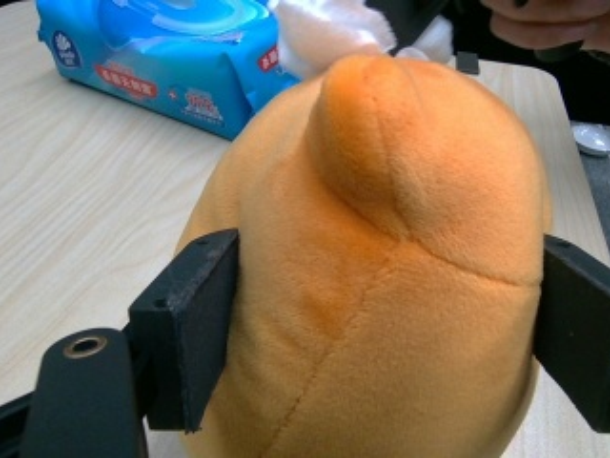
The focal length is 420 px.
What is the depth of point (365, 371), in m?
0.067
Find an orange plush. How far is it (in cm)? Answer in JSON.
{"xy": [376, 186], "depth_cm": 6.7}
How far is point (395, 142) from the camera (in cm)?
6.5
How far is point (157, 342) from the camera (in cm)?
6.4
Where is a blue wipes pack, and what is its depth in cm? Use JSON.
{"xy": [178, 54], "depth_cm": 25.9}
